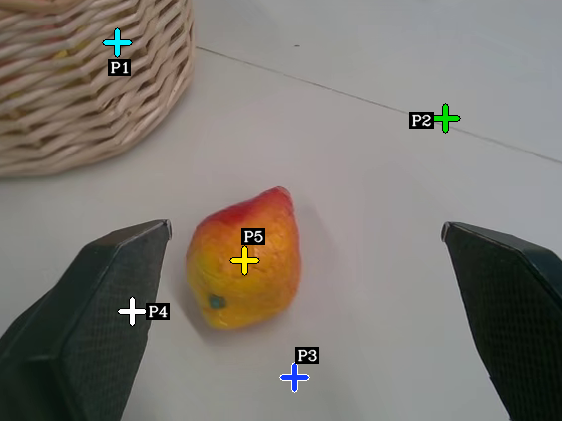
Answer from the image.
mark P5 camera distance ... 15.3 cm.
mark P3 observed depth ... 17.1 cm.
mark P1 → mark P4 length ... 14.8 cm.
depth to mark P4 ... 7.7 cm.
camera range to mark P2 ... 27.9 cm.
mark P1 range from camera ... 17.9 cm.
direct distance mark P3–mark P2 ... 20.7 cm.
